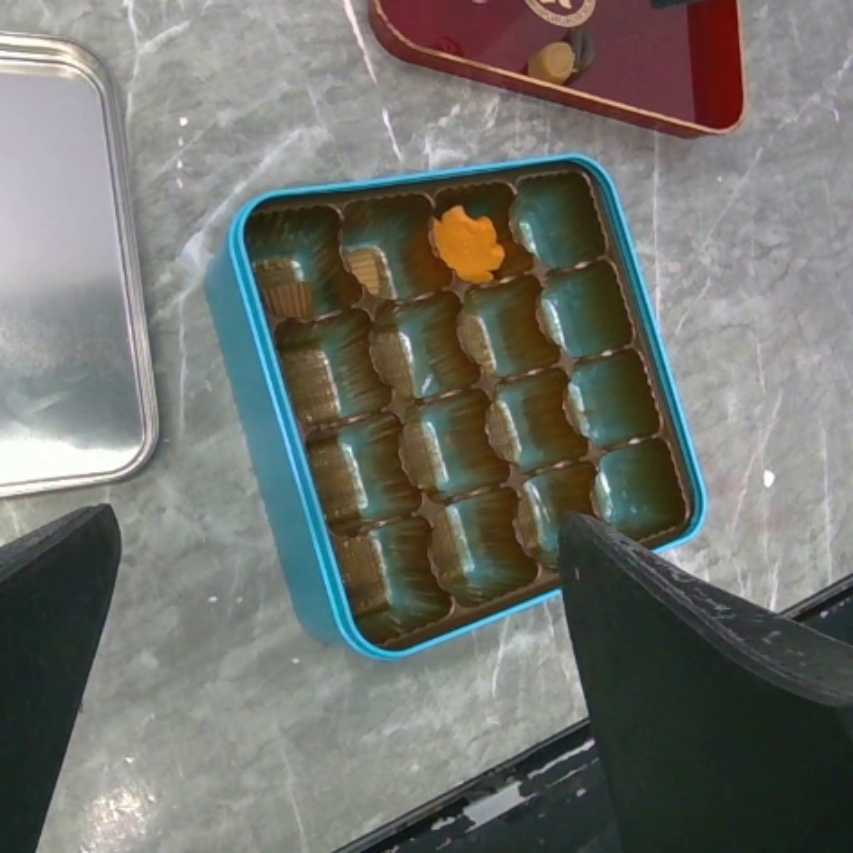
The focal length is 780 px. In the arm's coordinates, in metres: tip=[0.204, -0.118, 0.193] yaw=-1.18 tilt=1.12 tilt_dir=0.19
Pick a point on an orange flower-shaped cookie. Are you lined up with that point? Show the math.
Orange flower-shaped cookie: pixel (466, 242)
Going straight down, the gripper lands at: (175, 560)
Error right in the image ≈ 0.114 m
Error up in the image ≈ 0.142 m
Image right, in the arm's axes = (cos(yaw), sin(yaw)) = (cos(-1.18), sin(-1.18)) = (0.381, -0.925)
Image up, in the arm's axes = (-sin(yaw), cos(yaw)) = (0.925, 0.381)
Move = error right × image right + error up × image up = 0.114 × (0.381, -0.925) + 0.142 × (0.925, 0.381) = (0.175, -0.051) m
Target = tip + move = (0.204, -0.118) + (0.175, -0.051) = (0.379, -0.169) m
Length of the move = √(0.175² + (-0.051)²) = 0.182 m
Lined up (within 0.02 m)? 0.182 ≥ 0.02, so no
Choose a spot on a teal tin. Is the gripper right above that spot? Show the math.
Teal tin: pixel (460, 404)
Going straight down, the gripper lands at: (175, 560)
Error right in the image ≈ 0.118 m
Error up in the image ≈ 0.071 m
Image right, in the arm's axes = (cos(yaw), sin(yaw)) = (cos(-1.18), sin(-1.18)) = (0.381, -0.925)
Image up, in the arm's axes = (-sin(yaw), cos(yaw)) = (0.925, 0.381)
Move = error right × image right + error up × image up = 0.118 × (0.381, -0.925) + 0.071 × (0.925, 0.381) = (0.111, -0.082) m
Target = tip + move = (0.204, -0.118) + (0.111, -0.082) = (0.315, -0.200) m
Length of the move = √(0.111² + (-0.082)²) = 0.138 m
Lined up (within 0.02 m)? 0.138 ≥ 0.02, so no
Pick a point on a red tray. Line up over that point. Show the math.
Red tray: pixel (662, 76)
Going straight down, the gripper lands at: (175, 560)
Error right in the image ≈ 0.265 m
Error up in the image ≈ 0.289 m
Image right, in the arm's axes = (cos(yaw), sin(yaw)) = (cos(-1.18), sin(-1.18)) = (0.381, -0.925)
Image up, in the arm's axes = (-sin(yaw), cos(yaw)) = (0.925, 0.381)
Move = error right × image right + error up × image up = 0.265 × (0.381, -0.925) + 0.289 × (0.925, 0.381) = (0.368, -0.135) m
Target = tip + move = (0.204, -0.118) + (0.368, -0.135) = (0.572, -0.253) m
Length of the move = √(0.368² + (-0.135)²) = 0.392 m
Already lined up (within 0.02 m)? 0.392 ≥ 0.02, so no
